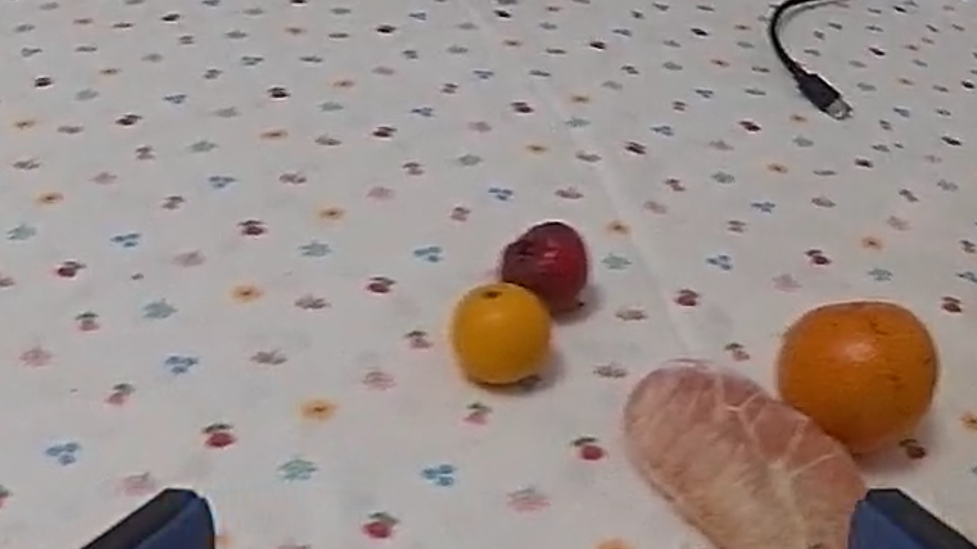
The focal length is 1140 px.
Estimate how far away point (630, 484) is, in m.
0.266
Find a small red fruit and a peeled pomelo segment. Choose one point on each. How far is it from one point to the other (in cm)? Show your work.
Small red fruit: pixel (545, 259), depth: about 30.7 cm
Peeled pomelo segment: pixel (757, 480), depth: about 25.3 cm
Offset across the image: about 6.9 cm
Depth offset = 30.7 - 25.3 = 5.4 cm
Distance = sqrt(offset across the image^2 + depth offset^2) = sqrt(6.9^2 + 5.4^2) = 8.8 cm
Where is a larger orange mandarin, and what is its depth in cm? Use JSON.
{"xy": [858, 370], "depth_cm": 26.5}
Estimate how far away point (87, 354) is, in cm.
27.6
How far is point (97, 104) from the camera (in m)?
0.379
